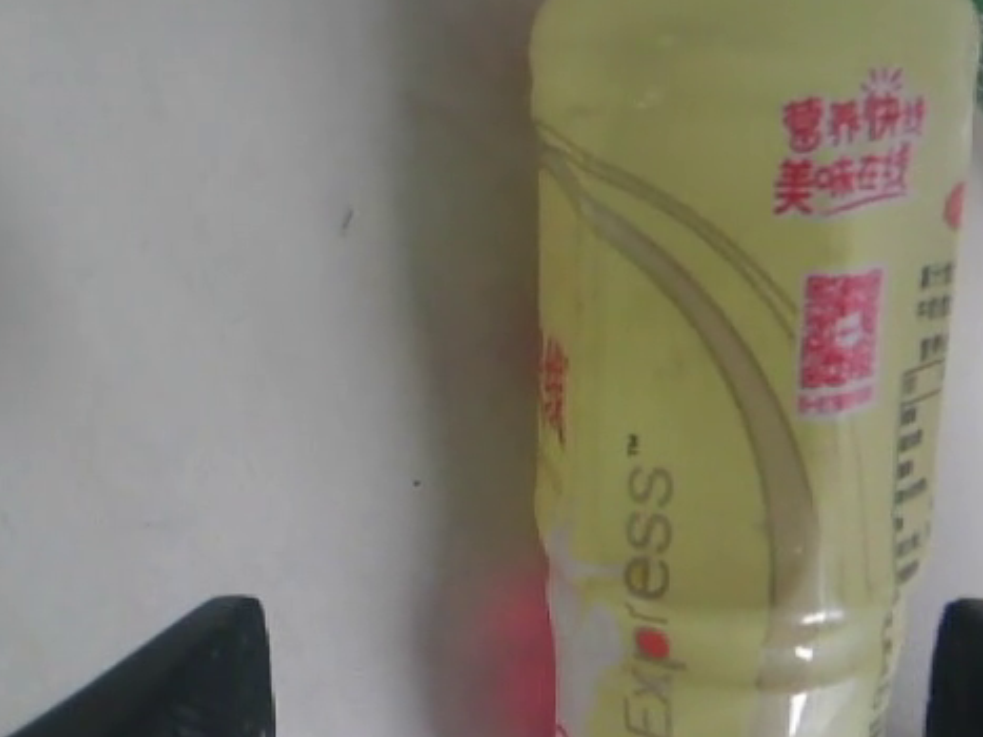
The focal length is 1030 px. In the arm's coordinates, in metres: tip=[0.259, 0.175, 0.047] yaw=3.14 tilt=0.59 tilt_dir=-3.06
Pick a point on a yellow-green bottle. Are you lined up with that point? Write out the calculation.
Yellow-green bottle: pixel (750, 449)
Spot straight below the gripper: (370, 478)
Gap right in the image ≈ 0.032 m
Gap up in the image ≈ 0.019 m
Image right, in the arm's axes = (cos(yaw), sin(yaw)) = (cos(3.14), sin(3.14)) = (-1.000, 0.002)
Image up, in the arm's axes = (-sin(yaw), cos(yaw)) = (-0.002, -1.000)
Move = gap right * image right + gap up * image up = 0.032 * (-1.000, 0.002) + 0.019 * (-0.002, -1.000) = (-0.032, -0.019) m
Goal = tip + move = (0.259, 0.175) + (-0.032, -0.019) = (0.227, 0.156) m
Distance to move = sqrt((-0.032)^2 + (-0.019)^2) = 0.037 m
Lined up (within 0.02 m)? 0.037 >= 0.02, so no
